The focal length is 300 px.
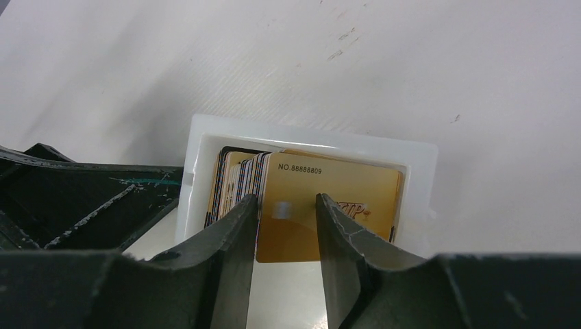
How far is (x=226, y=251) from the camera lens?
77 mm

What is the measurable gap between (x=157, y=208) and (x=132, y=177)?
21 millimetres

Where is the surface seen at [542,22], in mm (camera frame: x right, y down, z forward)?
(141, -79, 164)

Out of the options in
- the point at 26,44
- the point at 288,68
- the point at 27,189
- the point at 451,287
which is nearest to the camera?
the point at 451,287

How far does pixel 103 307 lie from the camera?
0.105 ft

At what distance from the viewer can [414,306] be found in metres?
0.040

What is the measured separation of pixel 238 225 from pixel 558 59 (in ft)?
0.630

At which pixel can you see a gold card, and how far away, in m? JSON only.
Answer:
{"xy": [342, 188], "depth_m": 0.149}

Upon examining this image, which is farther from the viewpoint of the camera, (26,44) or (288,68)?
(26,44)

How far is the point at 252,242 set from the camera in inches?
4.75

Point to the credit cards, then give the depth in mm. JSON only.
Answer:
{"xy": [236, 180], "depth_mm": 152}

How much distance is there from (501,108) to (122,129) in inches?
11.78

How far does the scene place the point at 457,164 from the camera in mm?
177

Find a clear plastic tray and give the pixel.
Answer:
(418, 180)

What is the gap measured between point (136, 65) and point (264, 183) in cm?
21.3

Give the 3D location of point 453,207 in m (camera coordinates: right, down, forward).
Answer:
(0.100, 0.025, 0.178)

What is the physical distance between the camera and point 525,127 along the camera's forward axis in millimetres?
165

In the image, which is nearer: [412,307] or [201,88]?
[412,307]

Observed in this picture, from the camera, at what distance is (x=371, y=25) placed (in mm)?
197

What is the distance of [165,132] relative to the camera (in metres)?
0.258
